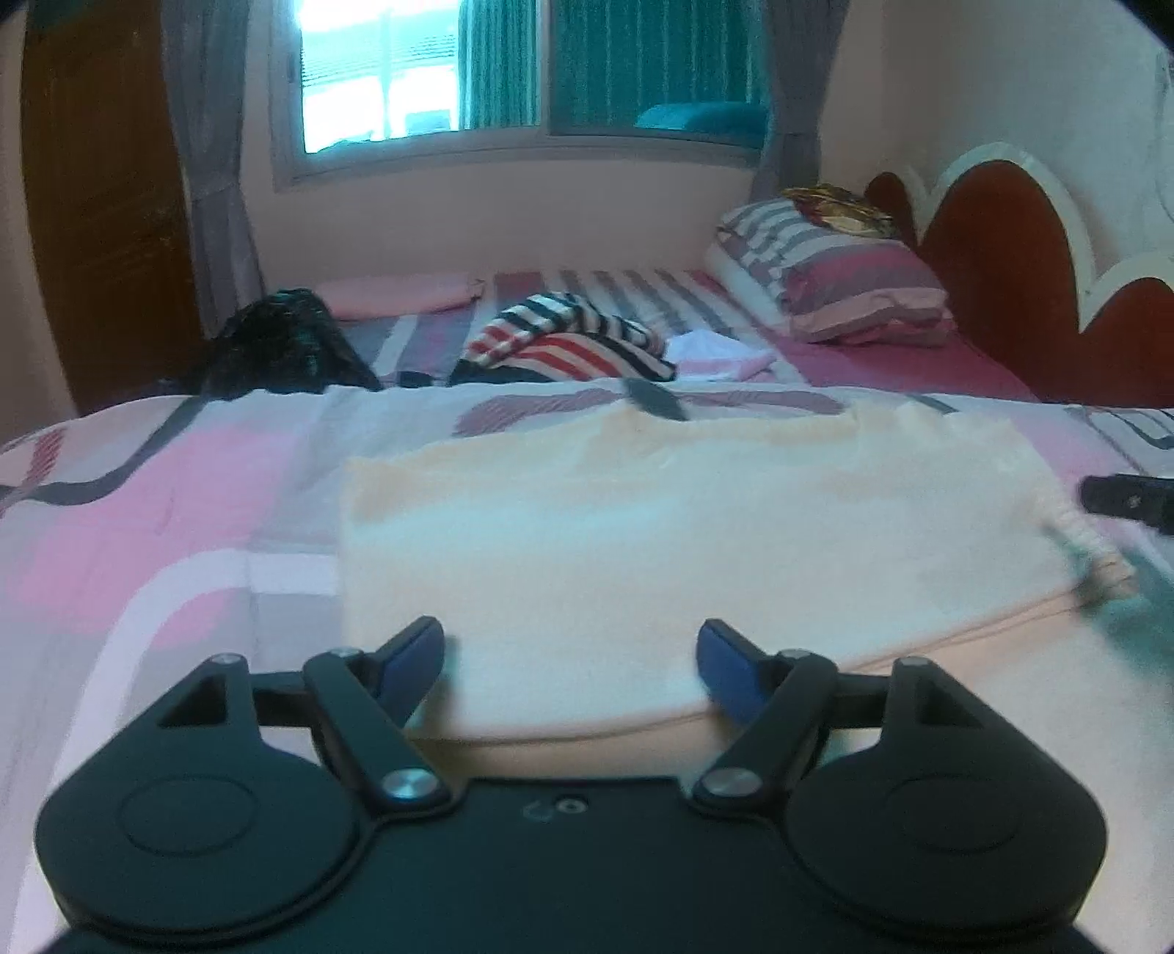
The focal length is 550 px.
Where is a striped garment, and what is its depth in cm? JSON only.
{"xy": [552, 336], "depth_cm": 76.2}
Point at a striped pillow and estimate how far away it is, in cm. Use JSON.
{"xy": [845, 289], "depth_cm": 111.2}
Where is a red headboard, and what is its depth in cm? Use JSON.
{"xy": [996, 243], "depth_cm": 101.1}
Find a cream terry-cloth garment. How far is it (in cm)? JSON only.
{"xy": [572, 555], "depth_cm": 21.2}
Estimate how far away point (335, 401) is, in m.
0.330
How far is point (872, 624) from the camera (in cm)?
18.1
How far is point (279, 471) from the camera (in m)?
0.262
